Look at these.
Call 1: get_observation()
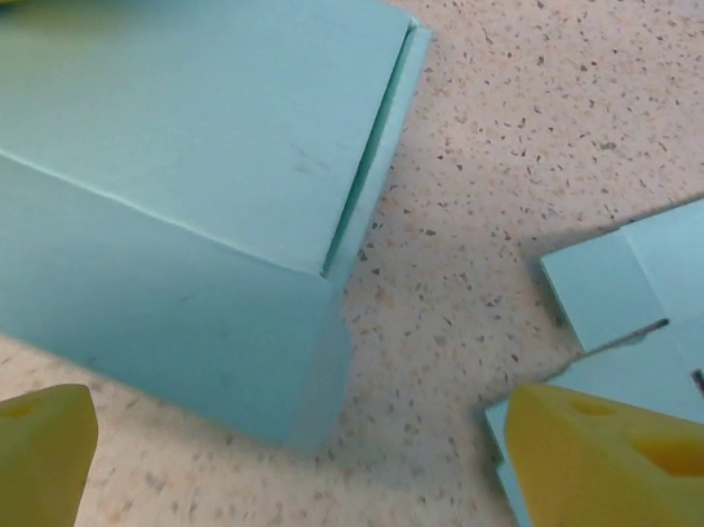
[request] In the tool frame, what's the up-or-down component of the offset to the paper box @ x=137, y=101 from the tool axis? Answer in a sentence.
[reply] It's 4.0 centimeters up.
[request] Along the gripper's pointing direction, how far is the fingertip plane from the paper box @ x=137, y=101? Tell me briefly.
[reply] Approximately 7.3 centimeters.
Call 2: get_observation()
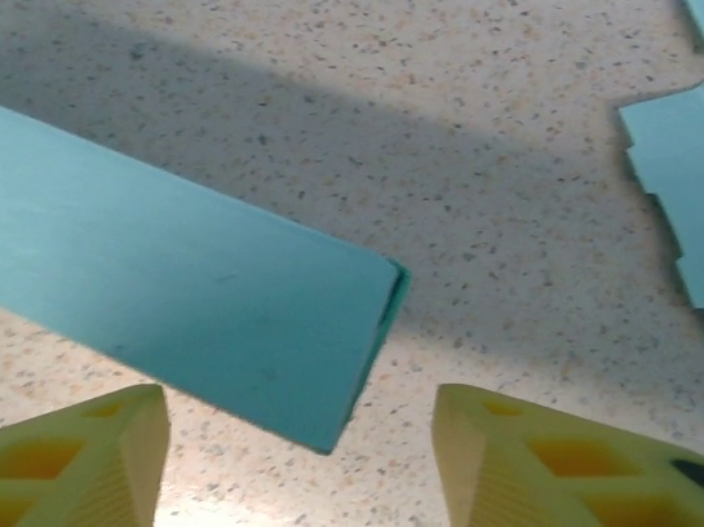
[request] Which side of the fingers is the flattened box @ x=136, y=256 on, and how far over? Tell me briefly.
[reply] Close to 3.4 centimeters left.
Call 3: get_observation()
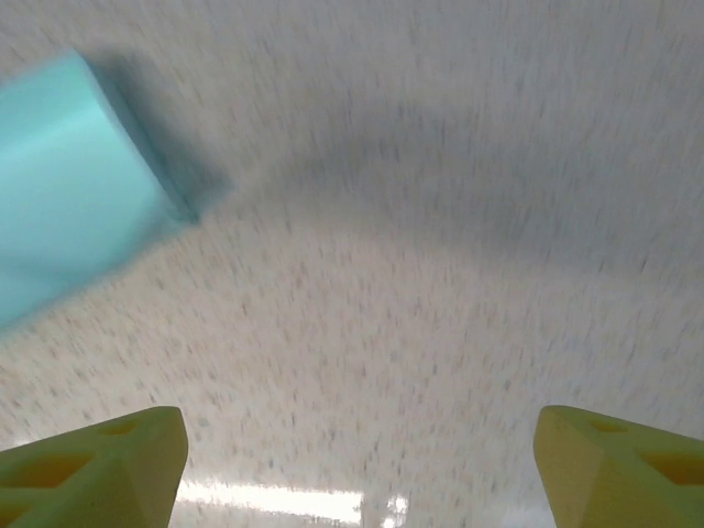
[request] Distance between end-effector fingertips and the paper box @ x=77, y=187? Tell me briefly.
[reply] 25.4 centimeters.
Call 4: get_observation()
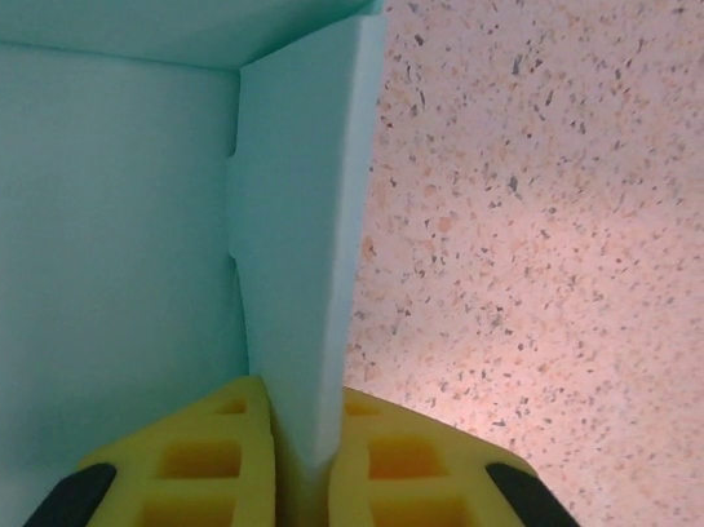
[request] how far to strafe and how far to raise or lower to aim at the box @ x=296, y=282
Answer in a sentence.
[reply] 0.1 centimeters left and 3.2 centimeters up should do it.
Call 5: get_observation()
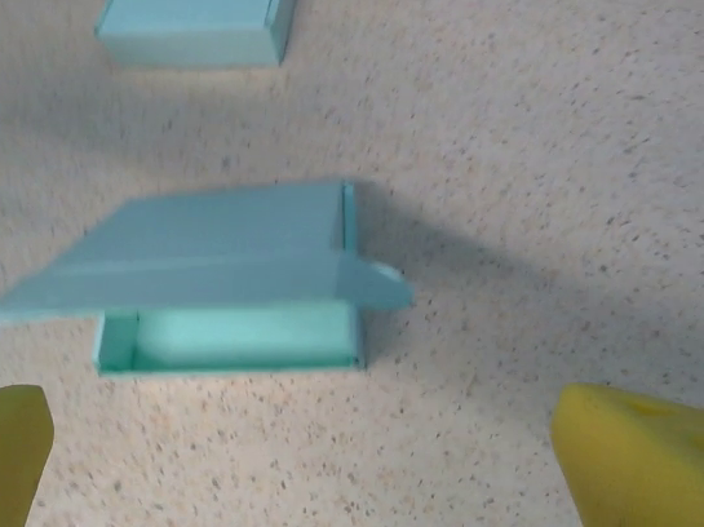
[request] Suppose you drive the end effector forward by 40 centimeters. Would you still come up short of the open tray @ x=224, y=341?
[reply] Nope.
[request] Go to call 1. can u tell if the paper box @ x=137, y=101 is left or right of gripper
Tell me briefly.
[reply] The paper box @ x=137, y=101? left.
